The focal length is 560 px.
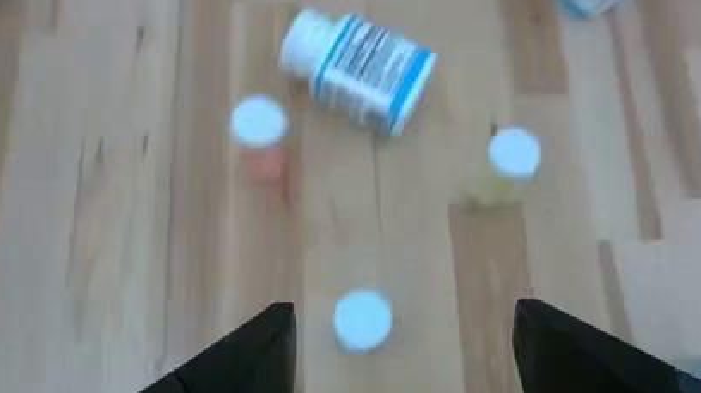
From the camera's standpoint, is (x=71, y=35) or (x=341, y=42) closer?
(x=341, y=42)

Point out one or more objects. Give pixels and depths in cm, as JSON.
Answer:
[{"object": "small upright bottle", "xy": [363, 323], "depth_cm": 24.8}]

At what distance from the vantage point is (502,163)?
28.2cm

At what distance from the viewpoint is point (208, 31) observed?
1.211 ft

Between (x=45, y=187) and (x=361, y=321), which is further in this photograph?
(x=45, y=187)

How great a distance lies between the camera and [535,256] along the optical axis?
330 millimetres

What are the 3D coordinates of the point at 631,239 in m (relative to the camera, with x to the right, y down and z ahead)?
(0.172, 0.026, 0.338)

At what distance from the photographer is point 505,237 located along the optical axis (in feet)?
1.092

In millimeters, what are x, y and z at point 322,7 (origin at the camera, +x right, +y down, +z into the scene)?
(-19, -126, 382)

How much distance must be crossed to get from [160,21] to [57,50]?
6.6 centimetres

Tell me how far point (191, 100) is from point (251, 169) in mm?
65

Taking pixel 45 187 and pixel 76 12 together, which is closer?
pixel 45 187

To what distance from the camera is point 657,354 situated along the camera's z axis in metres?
0.314

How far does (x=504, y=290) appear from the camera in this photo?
12.65 inches

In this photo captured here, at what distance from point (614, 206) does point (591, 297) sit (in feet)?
0.202

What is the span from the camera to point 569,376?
82mm

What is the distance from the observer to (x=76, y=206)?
322mm

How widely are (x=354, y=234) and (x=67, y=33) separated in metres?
0.225
